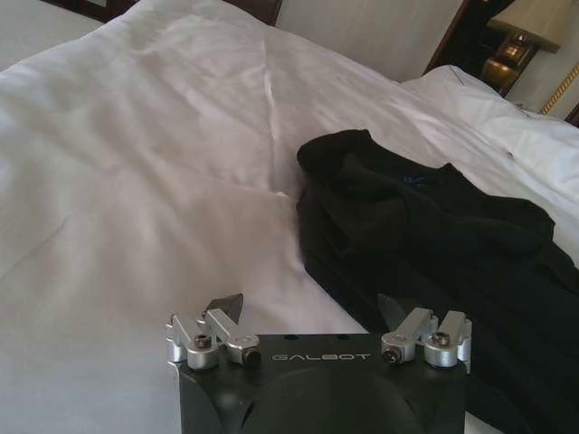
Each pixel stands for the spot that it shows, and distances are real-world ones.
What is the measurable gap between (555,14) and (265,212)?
254.3 cm

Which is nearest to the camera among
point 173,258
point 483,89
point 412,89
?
point 173,258

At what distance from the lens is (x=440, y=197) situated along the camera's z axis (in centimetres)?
49.6

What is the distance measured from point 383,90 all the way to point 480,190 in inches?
22.37

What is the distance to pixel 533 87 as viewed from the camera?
224.6 centimetres

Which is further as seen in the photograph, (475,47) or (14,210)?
(475,47)

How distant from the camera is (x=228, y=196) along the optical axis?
0.957 ft

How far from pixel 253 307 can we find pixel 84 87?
0.313 meters

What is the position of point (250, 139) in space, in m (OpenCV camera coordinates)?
(-0.045, -0.092, 0.396)

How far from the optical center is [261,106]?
490mm

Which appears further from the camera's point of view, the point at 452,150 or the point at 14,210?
the point at 452,150

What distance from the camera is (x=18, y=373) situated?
140mm

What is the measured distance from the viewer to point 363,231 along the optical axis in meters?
0.273

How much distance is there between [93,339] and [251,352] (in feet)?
0.272

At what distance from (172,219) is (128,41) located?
0.460m

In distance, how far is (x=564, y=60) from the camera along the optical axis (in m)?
2.086

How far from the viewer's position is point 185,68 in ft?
1.803

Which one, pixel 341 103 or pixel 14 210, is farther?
pixel 341 103

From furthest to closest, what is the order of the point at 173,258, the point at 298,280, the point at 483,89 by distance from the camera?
the point at 483,89 → the point at 298,280 → the point at 173,258

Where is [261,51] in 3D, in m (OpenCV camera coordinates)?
(-0.067, -0.383, 0.793)

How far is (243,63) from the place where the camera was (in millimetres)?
663

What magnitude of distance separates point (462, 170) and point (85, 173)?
0.625m

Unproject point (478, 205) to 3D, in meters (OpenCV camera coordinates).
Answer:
(0.272, -0.024, 0.517)
